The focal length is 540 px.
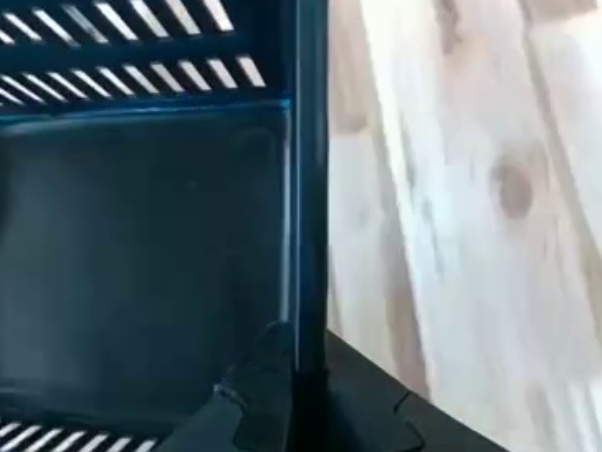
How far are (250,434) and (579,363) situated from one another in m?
0.28

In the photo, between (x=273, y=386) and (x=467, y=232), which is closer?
(x=273, y=386)

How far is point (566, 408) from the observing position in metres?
0.28

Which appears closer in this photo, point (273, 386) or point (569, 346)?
point (273, 386)

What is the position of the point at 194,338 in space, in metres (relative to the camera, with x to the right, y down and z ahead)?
(-0.041, 0.043, 0.200)

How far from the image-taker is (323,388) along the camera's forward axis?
8.0cm

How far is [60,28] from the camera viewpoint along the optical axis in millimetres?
154

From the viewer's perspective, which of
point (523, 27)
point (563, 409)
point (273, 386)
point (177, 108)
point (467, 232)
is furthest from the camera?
point (523, 27)

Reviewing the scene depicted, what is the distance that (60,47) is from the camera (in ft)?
0.54

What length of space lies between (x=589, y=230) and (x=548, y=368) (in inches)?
3.09

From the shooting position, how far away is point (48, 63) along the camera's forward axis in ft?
0.57

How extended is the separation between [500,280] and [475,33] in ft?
0.52

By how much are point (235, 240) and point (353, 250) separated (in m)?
0.14

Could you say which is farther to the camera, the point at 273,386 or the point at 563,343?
the point at 563,343

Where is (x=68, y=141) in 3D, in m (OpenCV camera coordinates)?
(-0.096, -0.035, 0.217)

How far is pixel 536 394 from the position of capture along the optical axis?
0.948 ft

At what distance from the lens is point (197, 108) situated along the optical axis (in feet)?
0.68

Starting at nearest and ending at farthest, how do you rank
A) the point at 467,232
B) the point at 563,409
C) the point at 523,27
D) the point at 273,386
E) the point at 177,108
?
1. the point at 273,386
2. the point at 177,108
3. the point at 563,409
4. the point at 467,232
5. the point at 523,27

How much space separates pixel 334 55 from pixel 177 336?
241mm

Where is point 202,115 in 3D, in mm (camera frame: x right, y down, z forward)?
(-38, -43, 207)

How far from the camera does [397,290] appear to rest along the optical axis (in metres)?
0.32

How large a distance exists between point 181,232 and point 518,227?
201 millimetres

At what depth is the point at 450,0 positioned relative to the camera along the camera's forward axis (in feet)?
1.19
